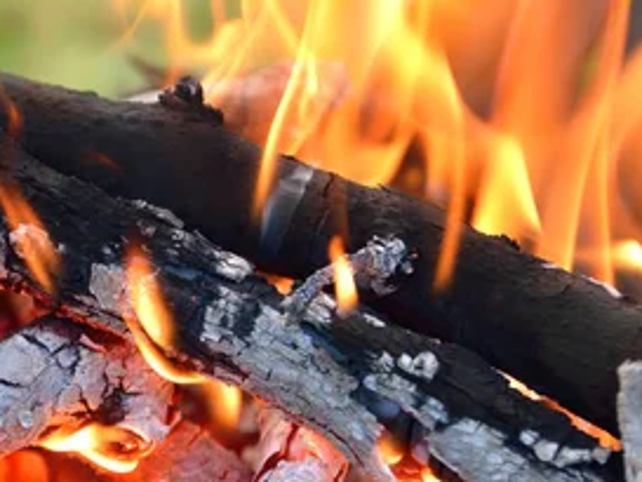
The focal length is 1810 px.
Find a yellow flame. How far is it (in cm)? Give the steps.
Position in the image: (102, 445)
Opposite edges: (43, 438), (149, 452)
Size in pixels = √((149 - 43)² + (452 - 438)²) = 107 px
Actual size ≈ 4.1 cm
Depth = focal length · actual size / size in pixels = 1810 · 4.1 / 107 = 69.4 cm
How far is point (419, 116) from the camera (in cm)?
80.8
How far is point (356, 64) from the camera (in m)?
0.830
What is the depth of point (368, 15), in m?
0.842
